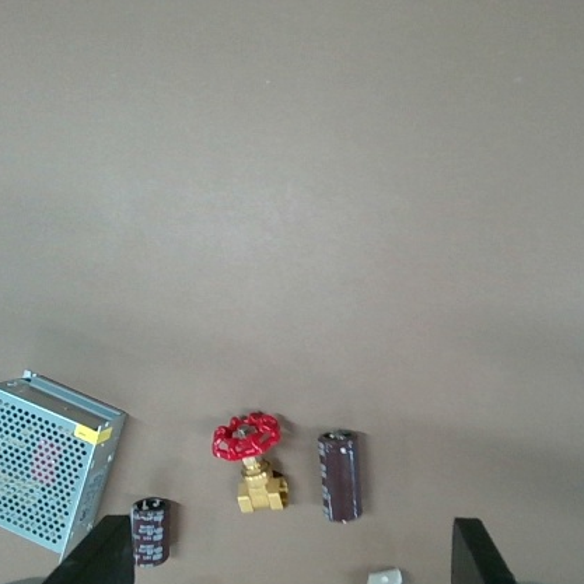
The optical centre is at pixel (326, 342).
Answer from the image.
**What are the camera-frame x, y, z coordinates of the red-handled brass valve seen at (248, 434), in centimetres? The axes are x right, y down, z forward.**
-5.6, 6.7, 39.0

